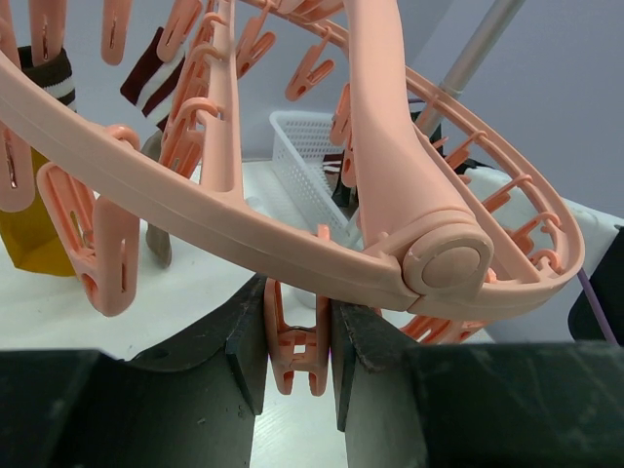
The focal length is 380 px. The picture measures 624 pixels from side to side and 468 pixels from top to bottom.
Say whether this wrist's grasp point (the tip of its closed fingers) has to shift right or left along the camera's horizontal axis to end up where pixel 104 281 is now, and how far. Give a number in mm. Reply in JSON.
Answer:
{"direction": "left", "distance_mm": 65}

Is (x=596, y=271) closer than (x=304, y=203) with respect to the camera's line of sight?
Yes

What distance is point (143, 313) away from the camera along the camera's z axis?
44.9 cm

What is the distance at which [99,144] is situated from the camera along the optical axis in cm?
8.7

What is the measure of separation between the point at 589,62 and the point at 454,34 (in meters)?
0.239

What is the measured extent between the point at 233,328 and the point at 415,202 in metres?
0.062

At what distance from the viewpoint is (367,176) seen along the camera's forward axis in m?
0.126

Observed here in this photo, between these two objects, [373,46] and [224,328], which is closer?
[224,328]

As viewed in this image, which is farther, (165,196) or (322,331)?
(322,331)

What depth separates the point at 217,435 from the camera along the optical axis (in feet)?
0.238

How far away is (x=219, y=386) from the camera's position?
7.4cm

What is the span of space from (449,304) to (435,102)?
0.881 feet

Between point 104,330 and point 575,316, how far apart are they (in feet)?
1.629

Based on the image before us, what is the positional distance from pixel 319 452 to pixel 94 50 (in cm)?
55.6

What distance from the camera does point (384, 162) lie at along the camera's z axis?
0.401 ft

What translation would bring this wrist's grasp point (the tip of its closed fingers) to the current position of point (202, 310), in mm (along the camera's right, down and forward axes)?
(-138, 74, 337)

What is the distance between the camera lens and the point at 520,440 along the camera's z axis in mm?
29

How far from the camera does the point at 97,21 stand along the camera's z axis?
0.448 metres

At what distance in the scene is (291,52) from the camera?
0.619m

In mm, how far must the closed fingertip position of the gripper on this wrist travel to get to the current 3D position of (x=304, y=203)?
545

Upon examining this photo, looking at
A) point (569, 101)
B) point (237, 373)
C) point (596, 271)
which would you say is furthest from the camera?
point (569, 101)

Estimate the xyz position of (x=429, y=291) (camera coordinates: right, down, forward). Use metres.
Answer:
(0.033, 0.015, 0.110)

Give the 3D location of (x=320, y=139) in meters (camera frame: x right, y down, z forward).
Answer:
(0.012, -0.209, 0.800)

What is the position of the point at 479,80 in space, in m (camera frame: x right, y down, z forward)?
(0.305, -0.295, 0.702)

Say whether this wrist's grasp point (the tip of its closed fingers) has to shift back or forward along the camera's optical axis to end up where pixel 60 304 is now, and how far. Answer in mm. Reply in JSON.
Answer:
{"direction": "forward", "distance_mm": 265}

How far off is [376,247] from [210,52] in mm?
120

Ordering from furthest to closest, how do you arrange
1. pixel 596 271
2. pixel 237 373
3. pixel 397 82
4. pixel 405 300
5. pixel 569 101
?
pixel 569 101 → pixel 596 271 → pixel 397 82 → pixel 405 300 → pixel 237 373
